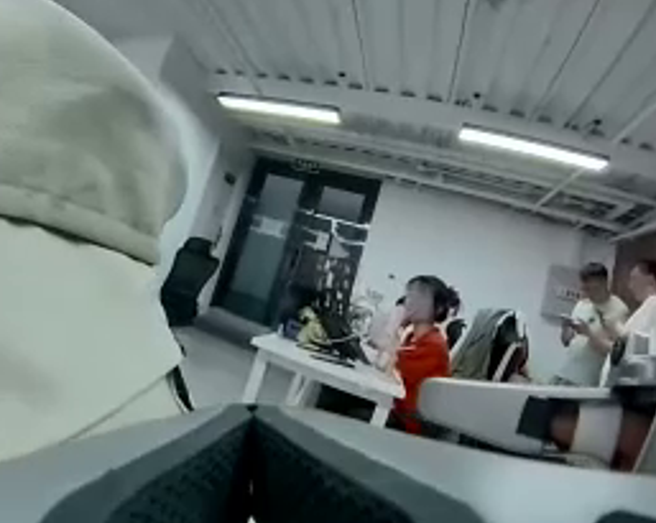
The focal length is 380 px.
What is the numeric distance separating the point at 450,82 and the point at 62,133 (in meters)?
3.746

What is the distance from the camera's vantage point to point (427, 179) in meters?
4.885

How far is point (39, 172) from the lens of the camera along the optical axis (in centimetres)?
17.2

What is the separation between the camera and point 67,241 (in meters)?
0.208

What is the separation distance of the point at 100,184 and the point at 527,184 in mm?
5276

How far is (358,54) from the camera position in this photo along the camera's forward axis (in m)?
3.214

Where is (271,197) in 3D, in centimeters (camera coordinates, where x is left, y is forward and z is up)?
(73.3, 503.1, 84.9)

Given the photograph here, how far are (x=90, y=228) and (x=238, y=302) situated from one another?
4823 mm

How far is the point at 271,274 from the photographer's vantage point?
491.7 centimetres

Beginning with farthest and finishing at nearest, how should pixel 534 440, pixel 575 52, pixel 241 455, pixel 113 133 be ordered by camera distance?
pixel 575 52 > pixel 113 133 > pixel 534 440 > pixel 241 455

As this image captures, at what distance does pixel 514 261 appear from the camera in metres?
4.969

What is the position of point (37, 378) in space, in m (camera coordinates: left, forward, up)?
(0.136, 0.150, -0.061)

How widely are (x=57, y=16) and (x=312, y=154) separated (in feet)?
16.344

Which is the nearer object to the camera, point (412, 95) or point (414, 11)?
point (414, 11)

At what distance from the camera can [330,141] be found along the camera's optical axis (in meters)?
4.799

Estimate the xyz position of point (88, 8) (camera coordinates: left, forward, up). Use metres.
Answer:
(2.309, 2.872, 2.532)

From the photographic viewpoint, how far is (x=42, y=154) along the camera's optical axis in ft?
0.563

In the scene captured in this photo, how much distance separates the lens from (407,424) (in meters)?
1.767

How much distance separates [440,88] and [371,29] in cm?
97.6

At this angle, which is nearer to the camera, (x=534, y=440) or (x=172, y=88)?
(x=534, y=440)

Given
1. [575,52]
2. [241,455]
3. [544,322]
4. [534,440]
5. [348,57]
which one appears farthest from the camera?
[544,322]

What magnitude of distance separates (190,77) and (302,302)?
3.070 m
